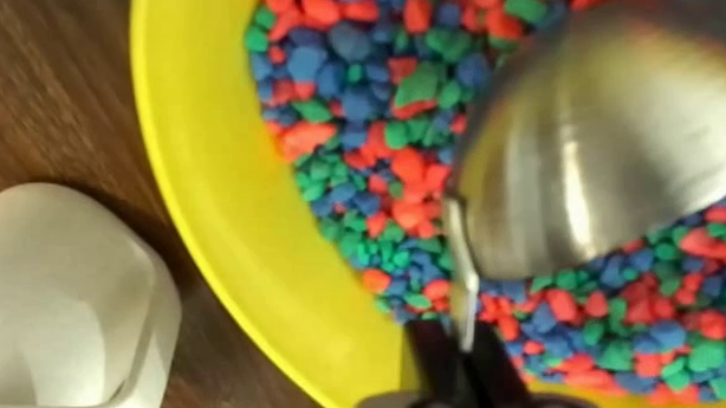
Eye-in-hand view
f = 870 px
estimated depth of the yellow bowl near (215,168) (cm): 19.0
estimated depth of the cereal near (357,84) (cm): 18.6
estimated depth of the silver ladle near (641,125) (cm): 13.2
estimated depth of point (98,141) (cm): 28.4
estimated depth of point (685,143) (cm): 13.1
estimated depth of point (347,329) (cm): 21.2
3D dist the silver ladle near (641,125) to the cereal near (357,84) (cm): 7.0
